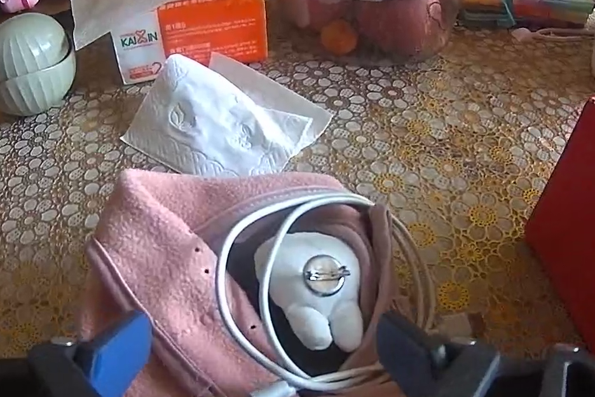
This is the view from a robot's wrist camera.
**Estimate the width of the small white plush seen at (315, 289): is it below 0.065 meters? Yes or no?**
yes

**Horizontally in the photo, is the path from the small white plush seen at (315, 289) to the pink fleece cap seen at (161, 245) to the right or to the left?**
left

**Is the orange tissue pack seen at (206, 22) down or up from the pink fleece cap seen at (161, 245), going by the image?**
up

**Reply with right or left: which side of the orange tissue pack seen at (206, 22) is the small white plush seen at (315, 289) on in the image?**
right

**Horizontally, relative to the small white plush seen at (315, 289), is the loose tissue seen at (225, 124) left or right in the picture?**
left

